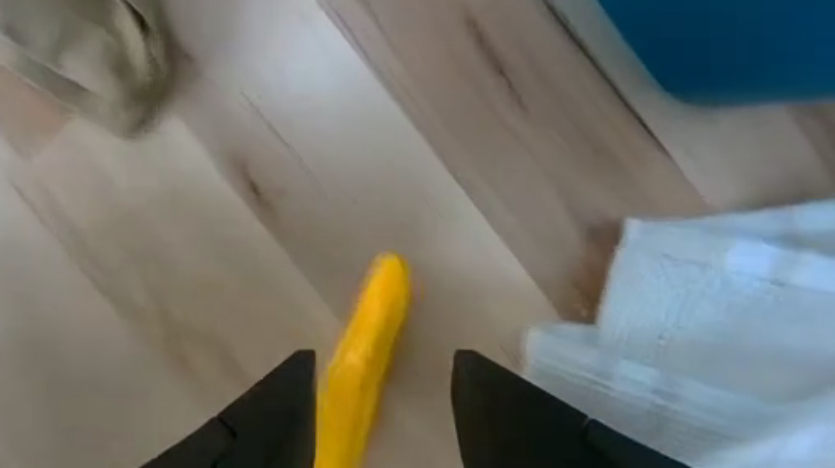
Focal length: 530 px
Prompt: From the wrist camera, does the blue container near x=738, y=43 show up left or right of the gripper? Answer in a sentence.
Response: To center on the blue container, the arm must translate right.

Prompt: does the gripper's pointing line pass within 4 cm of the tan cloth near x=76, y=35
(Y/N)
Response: N.

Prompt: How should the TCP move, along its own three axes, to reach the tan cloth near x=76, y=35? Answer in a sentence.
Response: The TCP reaches the tan cloth near x=76, y=35 after a tool-frame translation of 7.7 cm left, 6.9 cm up and 4.8 cm forward.

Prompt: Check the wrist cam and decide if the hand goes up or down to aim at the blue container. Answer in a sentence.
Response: To aim directly at the blue container, the end effector must shift, in its own camera frame, up.

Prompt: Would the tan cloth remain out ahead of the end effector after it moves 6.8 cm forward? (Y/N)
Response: N.

